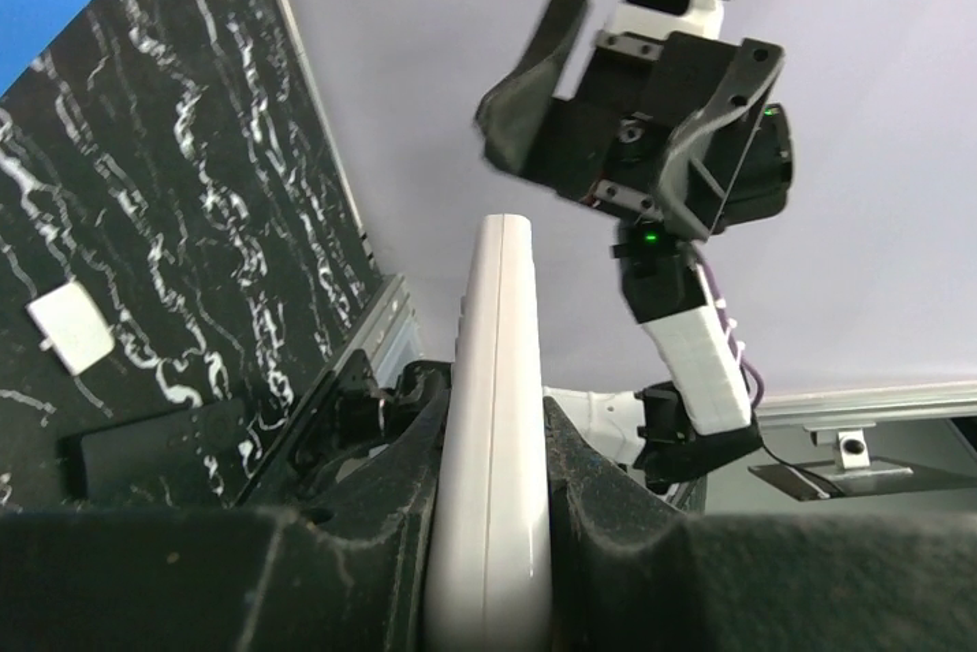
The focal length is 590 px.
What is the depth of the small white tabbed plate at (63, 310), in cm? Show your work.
True span ≈ 4.9 cm
Edge pixels: (50, 291), (92, 364)
Apparent span = √((92 − 50)² + (364 − 291)²) = 84 px
Depth = focal length × true span ÷ apparent span = 590 × 4.9 ÷ 84 = 34.4 cm
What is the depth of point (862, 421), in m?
0.877
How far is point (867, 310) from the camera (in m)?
0.810
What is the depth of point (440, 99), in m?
0.736
